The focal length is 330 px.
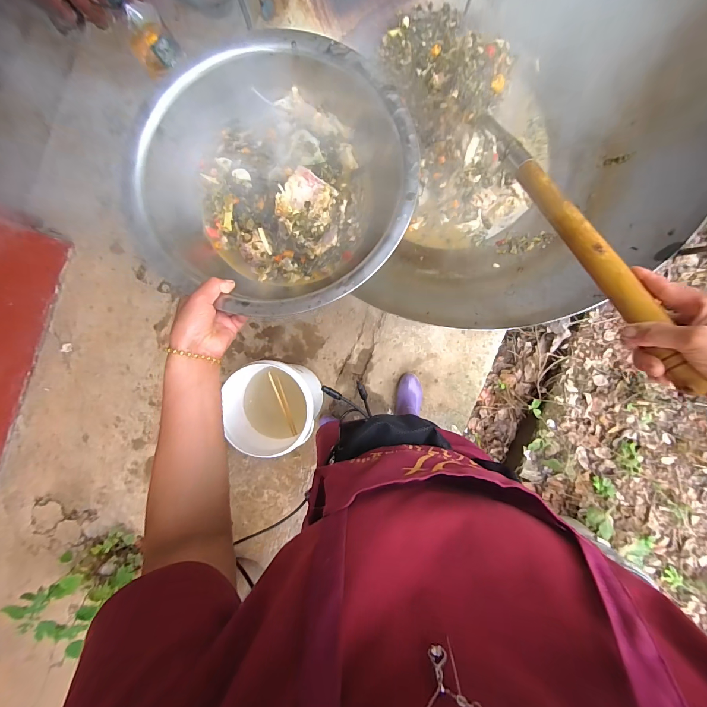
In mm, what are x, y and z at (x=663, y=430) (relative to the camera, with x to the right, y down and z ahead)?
(1138, 283, 1230)

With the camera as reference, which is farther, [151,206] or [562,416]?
[562,416]

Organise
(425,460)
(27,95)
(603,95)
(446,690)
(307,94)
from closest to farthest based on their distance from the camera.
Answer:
(446,690) < (425,460) < (307,94) < (603,95) < (27,95)

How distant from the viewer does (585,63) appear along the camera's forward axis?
568mm

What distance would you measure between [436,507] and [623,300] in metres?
0.269

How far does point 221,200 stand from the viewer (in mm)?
441

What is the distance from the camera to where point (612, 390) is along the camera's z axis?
127.2cm

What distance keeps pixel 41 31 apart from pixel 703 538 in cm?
307.3

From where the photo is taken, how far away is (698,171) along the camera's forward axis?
46.4 centimetres

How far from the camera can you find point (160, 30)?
3.613 feet

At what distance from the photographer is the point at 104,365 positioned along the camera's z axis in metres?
1.416

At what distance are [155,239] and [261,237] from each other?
12.3 centimetres

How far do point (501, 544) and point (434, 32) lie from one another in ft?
2.648

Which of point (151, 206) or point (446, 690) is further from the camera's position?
point (151, 206)

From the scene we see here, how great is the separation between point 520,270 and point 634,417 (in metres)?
1.070

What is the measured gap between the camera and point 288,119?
0.457 m

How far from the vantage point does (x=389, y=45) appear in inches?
24.27

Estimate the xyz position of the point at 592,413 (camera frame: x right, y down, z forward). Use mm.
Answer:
(922, 230, 1291)

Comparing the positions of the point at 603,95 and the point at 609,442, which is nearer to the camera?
the point at 603,95

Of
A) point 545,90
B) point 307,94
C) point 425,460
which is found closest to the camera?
point 425,460

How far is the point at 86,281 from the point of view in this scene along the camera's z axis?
135.6 centimetres

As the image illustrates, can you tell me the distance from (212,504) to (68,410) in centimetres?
153.2

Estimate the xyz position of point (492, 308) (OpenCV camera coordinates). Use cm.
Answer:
(22.1, -7.2, 53.3)
